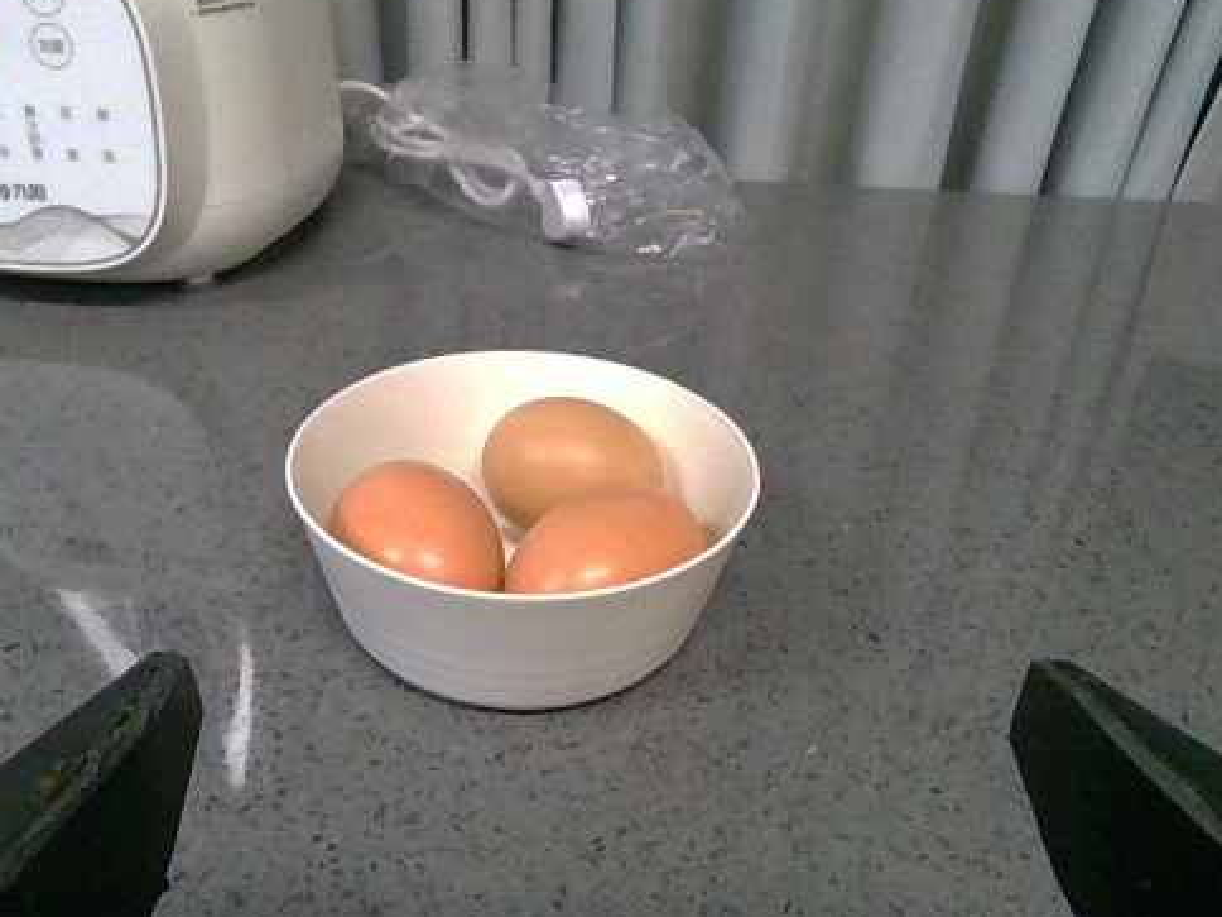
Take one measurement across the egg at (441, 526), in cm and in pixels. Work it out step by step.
True span ≈ 4.3 cm
Opposite edges: (340, 492), (500, 546)
Apparent span = √((500 − 340)² + (546 − 492)²) = 169 px
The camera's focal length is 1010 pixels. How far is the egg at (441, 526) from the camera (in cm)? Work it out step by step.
Distance from the camera = focal length × true span ÷ apparent span = 1010 × 4.3 ÷ 169 = 25.7 cm
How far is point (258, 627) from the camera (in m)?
0.27
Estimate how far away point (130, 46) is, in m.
0.38
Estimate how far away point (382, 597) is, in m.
0.22
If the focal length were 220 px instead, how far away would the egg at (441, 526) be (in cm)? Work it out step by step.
Distance from the camera = focal length × true span ÷ apparent span = 220 × 4.3 ÷ 169 = 5.6 cm
